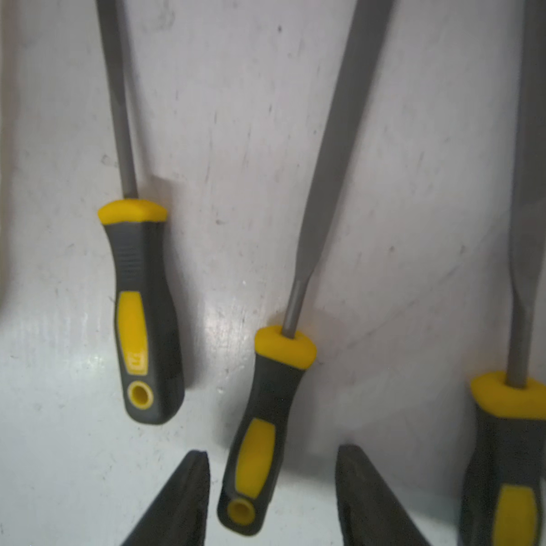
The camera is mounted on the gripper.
Getting the TCP in line with the thin grey shaft at column 544, row 35 takes 6.1cm to the right and 10.2cm up.
Along where the gripper points, the separation between its tips and the thin grey shaft at column 544, row 35 is 1.4cm.
